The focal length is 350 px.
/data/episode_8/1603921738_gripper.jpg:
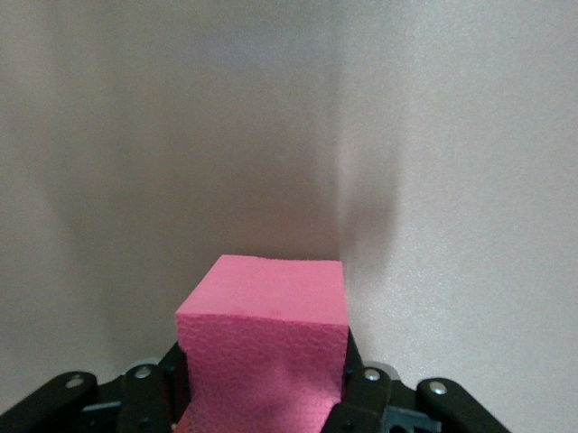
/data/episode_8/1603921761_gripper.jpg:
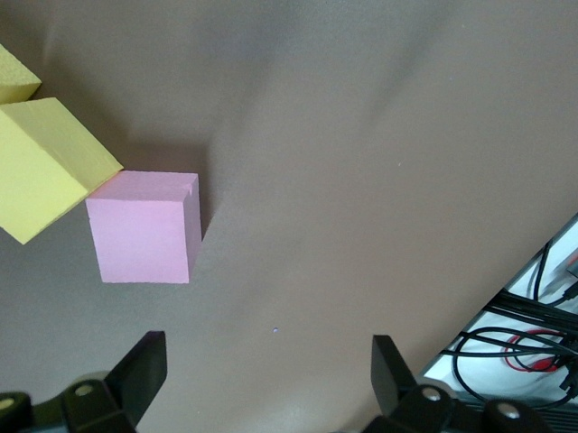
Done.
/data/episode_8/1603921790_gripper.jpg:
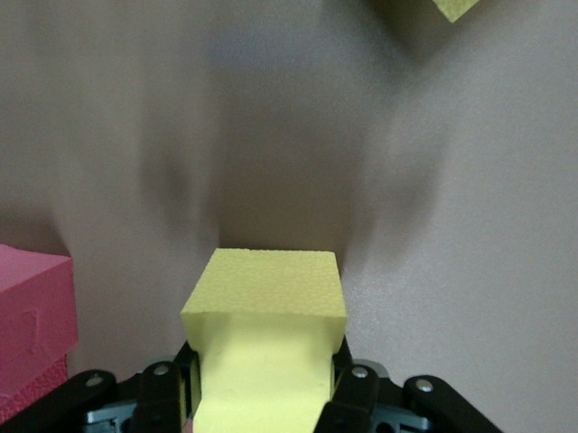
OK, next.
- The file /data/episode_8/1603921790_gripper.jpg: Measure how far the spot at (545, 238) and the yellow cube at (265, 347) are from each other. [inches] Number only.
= 5.4
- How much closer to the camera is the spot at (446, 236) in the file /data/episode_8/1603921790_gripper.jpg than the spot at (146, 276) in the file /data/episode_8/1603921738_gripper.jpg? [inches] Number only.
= 1.1
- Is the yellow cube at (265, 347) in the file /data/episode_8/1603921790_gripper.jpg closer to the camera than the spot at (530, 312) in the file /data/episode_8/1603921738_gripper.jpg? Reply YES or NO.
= YES
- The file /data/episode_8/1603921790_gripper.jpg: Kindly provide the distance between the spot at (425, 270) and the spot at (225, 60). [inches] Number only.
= 5.5
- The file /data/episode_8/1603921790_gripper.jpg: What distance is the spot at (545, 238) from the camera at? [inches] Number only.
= 6.3
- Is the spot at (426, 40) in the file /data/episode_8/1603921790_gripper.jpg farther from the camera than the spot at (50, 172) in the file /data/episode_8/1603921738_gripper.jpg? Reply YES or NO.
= NO
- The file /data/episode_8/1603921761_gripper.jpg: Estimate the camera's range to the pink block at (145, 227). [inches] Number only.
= 8.8
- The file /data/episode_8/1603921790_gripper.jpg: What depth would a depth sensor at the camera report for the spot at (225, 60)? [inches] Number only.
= 6.4
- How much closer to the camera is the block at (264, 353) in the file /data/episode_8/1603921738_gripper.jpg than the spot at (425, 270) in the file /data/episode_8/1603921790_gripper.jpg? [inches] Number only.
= 2.1
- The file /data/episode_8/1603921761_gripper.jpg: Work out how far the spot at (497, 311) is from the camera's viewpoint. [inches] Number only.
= 14.3
